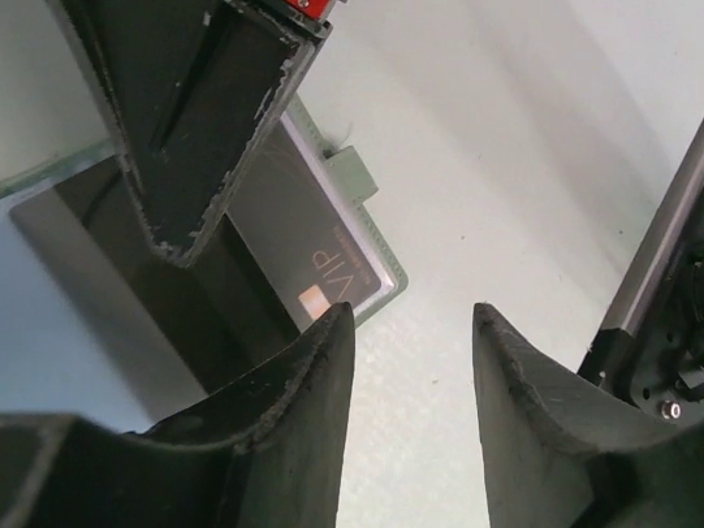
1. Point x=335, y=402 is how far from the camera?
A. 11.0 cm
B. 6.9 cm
A
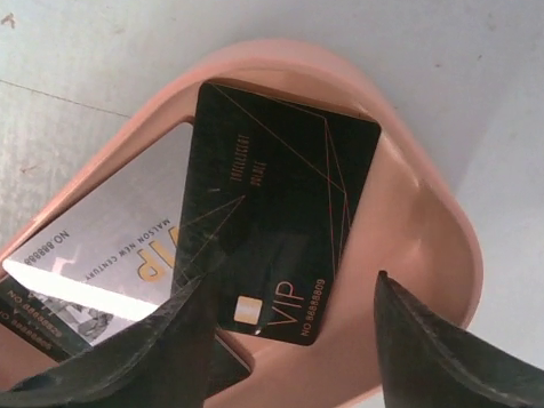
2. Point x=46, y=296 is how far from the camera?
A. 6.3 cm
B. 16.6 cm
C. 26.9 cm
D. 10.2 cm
B
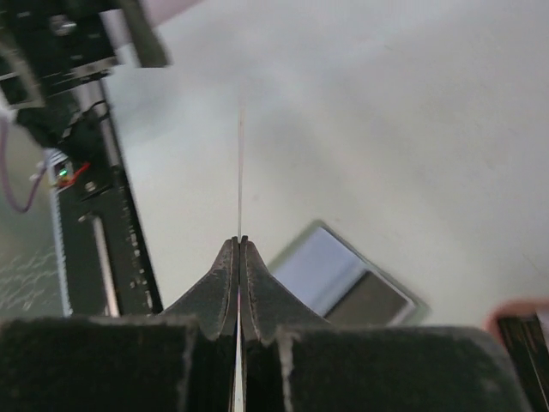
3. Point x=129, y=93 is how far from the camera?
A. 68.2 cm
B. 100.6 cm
A
